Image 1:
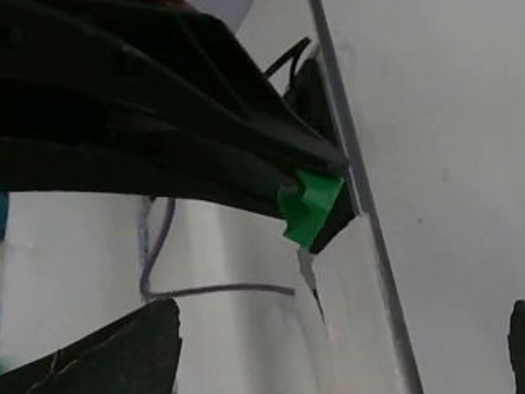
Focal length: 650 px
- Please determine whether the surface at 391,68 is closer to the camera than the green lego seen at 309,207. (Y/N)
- N
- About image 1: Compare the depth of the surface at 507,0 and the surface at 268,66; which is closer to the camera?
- the surface at 507,0
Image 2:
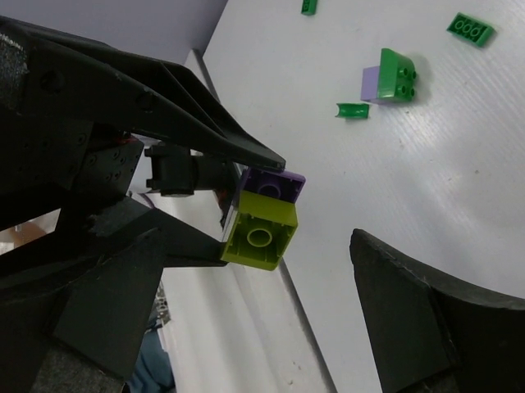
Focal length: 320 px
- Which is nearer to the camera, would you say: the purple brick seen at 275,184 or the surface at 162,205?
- the purple brick seen at 275,184
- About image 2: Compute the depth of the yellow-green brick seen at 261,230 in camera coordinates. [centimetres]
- 17.9 cm
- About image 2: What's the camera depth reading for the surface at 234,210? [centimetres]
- 17.4 cm
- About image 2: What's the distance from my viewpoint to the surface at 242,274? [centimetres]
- 57.8 cm
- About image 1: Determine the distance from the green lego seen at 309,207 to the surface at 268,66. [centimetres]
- 58.3 cm
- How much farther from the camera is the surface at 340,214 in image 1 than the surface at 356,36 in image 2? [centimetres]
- 20.0 cm
